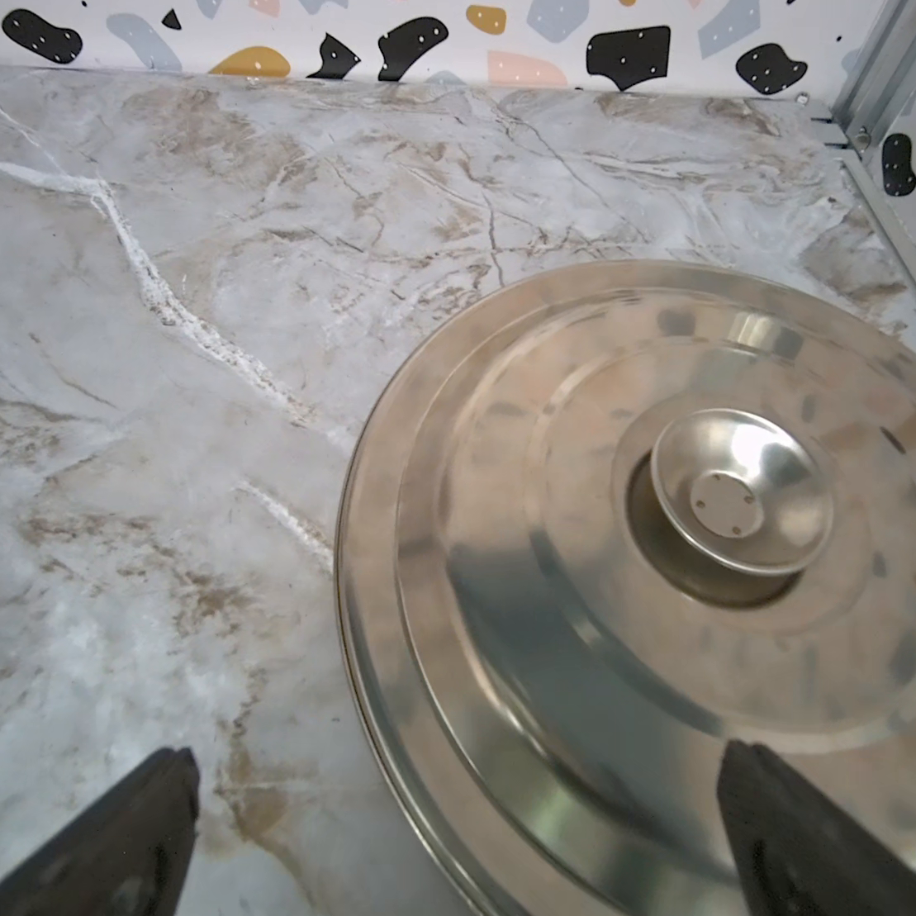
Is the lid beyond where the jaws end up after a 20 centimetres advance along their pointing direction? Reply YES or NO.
NO.
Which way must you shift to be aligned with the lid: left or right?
Right, I think.
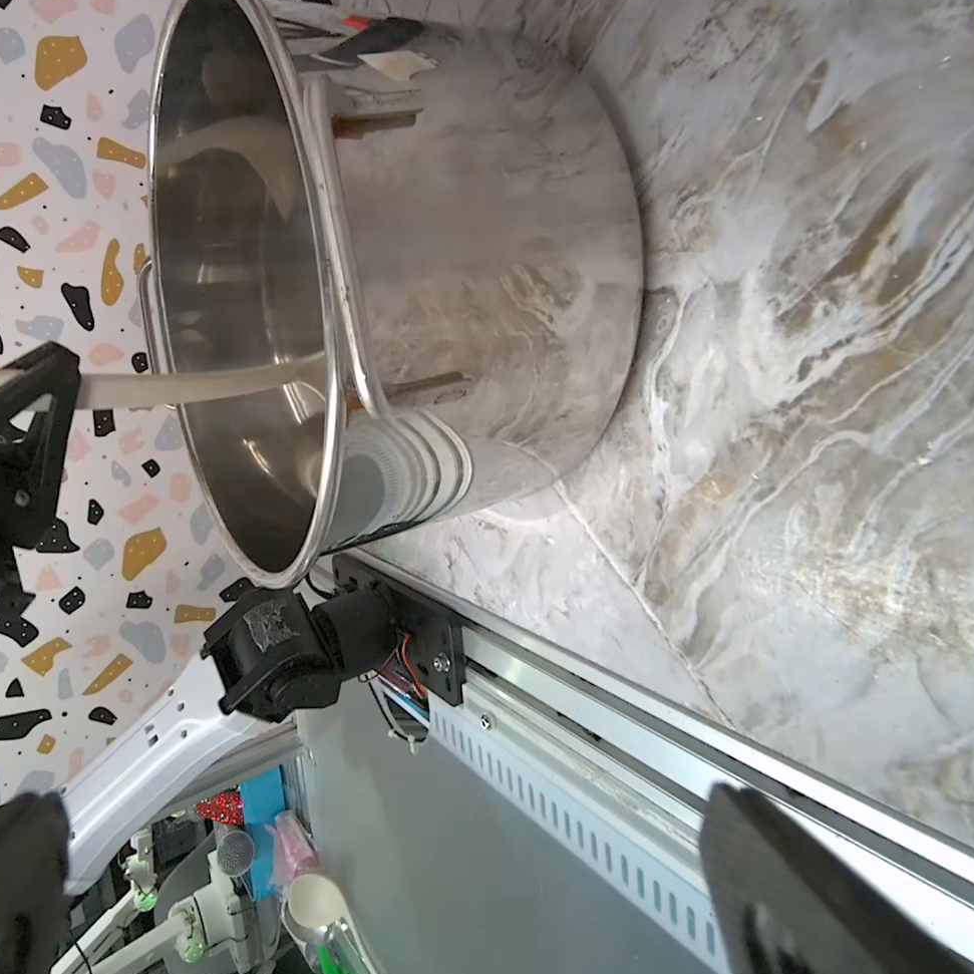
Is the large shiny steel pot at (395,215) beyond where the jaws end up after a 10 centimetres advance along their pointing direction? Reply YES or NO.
YES.
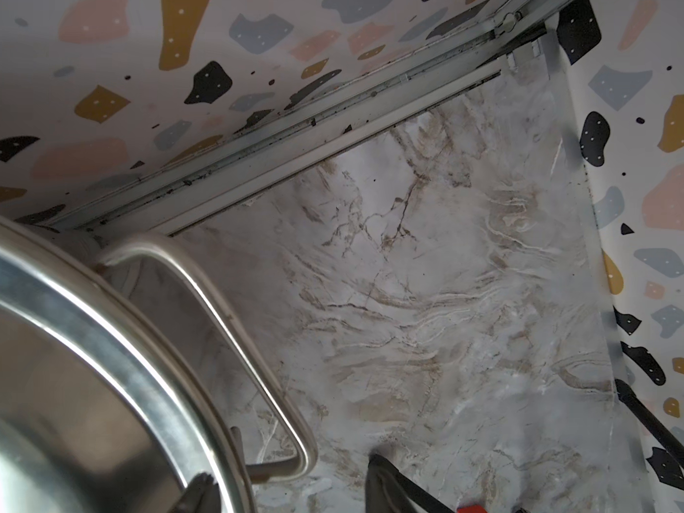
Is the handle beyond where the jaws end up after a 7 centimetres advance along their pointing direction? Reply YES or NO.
NO.
